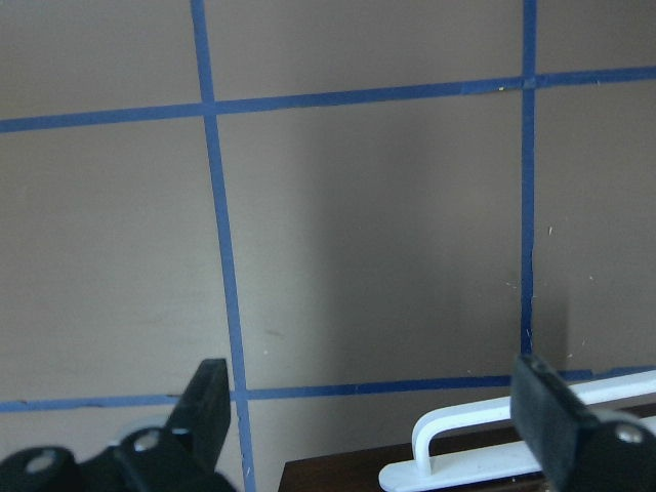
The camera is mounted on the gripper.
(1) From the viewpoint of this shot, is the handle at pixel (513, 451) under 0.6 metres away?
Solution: yep
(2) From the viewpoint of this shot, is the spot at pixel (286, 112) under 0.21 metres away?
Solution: nope
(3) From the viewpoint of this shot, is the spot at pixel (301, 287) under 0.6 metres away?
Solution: yep
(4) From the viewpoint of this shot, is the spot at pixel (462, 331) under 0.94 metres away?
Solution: yep
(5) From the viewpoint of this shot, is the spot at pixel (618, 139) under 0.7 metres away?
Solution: yep
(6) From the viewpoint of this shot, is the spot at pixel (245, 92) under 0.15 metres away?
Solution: nope
